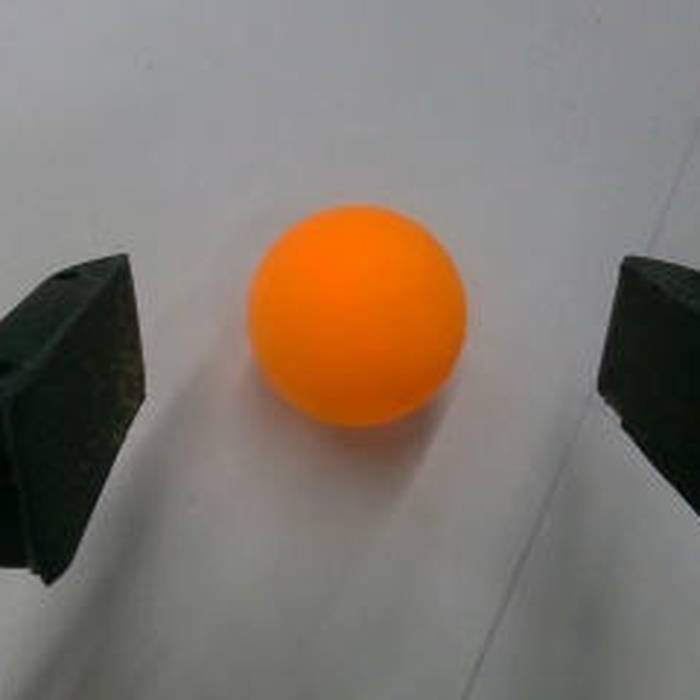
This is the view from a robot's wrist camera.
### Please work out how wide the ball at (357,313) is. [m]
Roughly 0.036 m

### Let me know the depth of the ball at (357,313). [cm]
Roughly 9.8 cm

